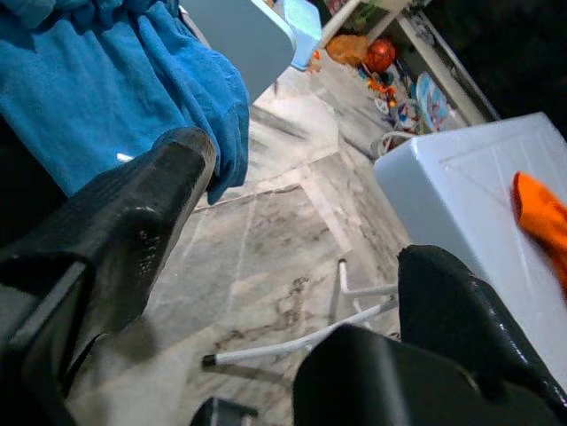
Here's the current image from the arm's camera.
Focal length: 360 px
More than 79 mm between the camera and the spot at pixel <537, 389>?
Nope
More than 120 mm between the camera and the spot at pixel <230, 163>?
Yep
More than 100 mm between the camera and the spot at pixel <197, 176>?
Nope
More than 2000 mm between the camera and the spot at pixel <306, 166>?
Nope
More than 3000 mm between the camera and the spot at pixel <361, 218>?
Nope
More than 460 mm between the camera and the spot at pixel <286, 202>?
Yep
